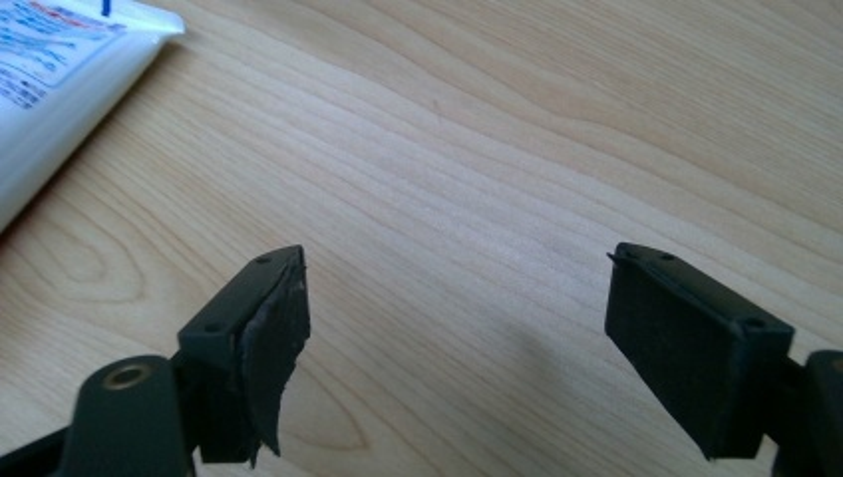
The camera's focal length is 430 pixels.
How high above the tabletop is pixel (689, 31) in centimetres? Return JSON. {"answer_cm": 0.0}
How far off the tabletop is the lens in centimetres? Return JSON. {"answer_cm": 12.5}
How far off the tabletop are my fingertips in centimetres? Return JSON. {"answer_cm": 1.8}
